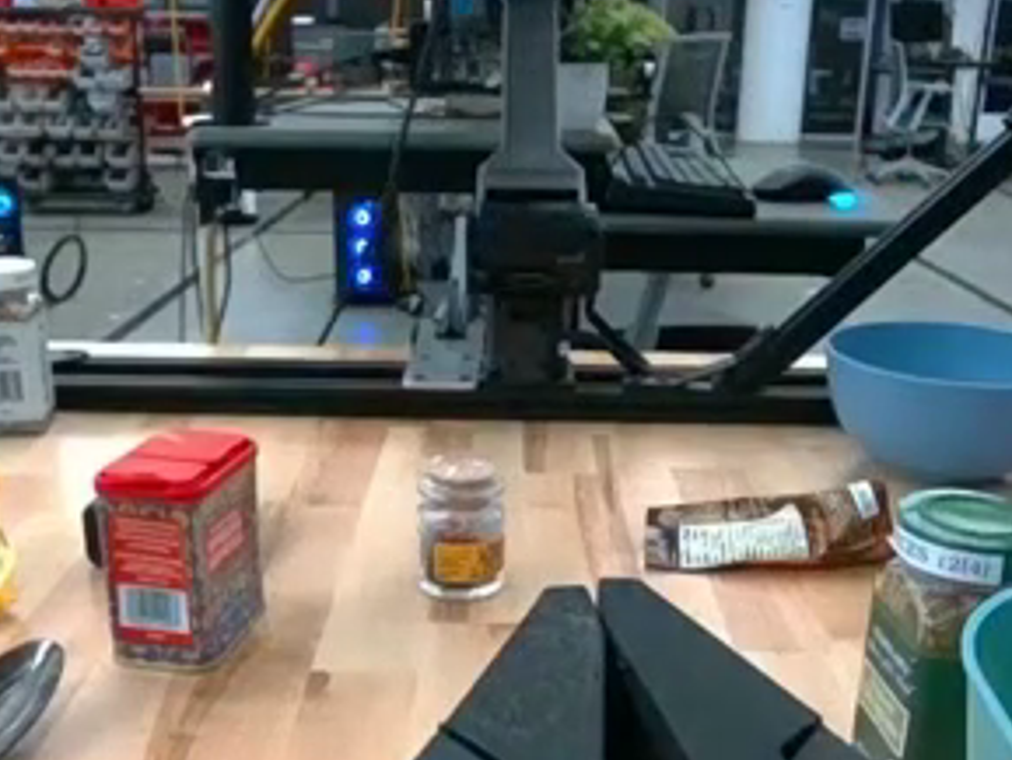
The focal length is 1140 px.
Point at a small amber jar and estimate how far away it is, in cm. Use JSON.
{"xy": [460, 488], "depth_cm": 51.0}
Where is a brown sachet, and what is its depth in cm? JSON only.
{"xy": [772, 530], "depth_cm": 56.3}
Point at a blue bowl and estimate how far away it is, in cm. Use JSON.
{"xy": [950, 390], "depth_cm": 61.8}
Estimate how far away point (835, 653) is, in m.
0.477
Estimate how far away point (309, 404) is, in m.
0.770
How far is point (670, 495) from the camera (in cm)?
64.1
